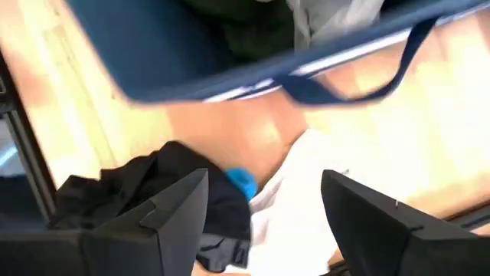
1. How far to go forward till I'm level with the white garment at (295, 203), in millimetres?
211
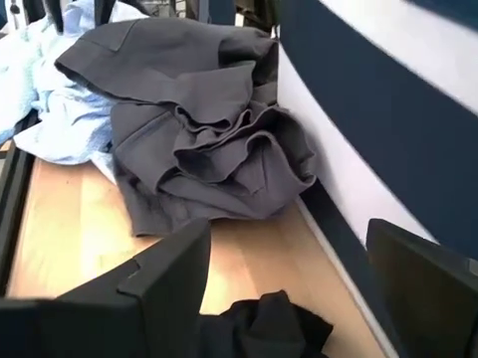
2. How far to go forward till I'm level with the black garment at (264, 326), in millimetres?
83
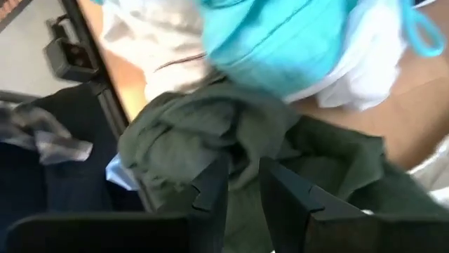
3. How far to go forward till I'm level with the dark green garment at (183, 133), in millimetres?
58
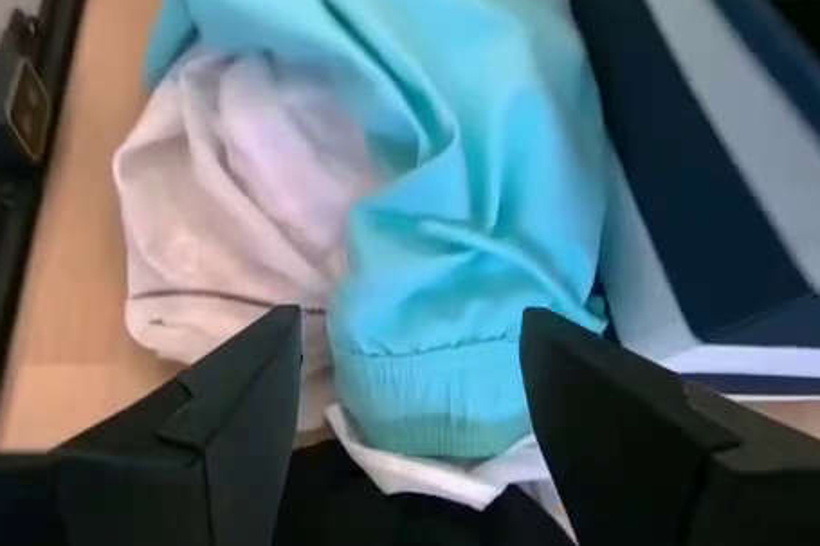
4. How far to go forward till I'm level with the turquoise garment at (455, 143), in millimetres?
89
